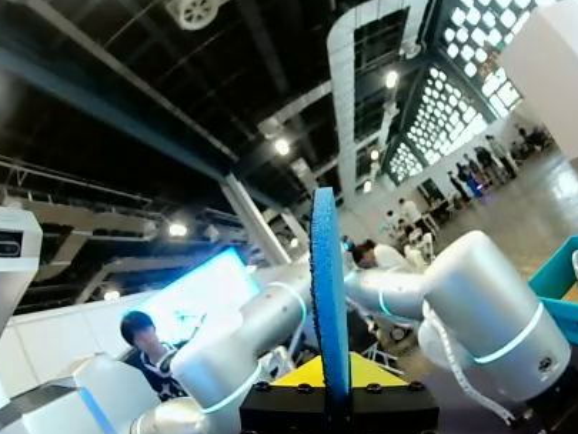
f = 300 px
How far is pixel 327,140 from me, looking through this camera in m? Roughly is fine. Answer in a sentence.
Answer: The depth at pixel 327,140 is 7.7 m.
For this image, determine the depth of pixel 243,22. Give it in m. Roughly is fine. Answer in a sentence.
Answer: The z-distance from the camera to pixel 243,22 is 3.9 m.
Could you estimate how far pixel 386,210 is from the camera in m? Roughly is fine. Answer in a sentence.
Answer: The distance between the camera and pixel 386,210 comes out to 6.9 m.
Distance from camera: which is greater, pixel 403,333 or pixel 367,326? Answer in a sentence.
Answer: Between pixel 403,333 and pixel 367,326, the more distant from the lens is pixel 403,333.
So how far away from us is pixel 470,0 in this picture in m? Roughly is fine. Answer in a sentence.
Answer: The distance between the camera and pixel 470,0 comes out to 4.4 m.
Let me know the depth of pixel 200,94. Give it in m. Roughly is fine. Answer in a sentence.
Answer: Pixel 200,94 is at a depth of 4.9 m.
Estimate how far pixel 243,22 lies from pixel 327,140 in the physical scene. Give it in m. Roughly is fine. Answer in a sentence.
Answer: Between pixel 327,140 and pixel 243,22, the distance is 4.3 m.
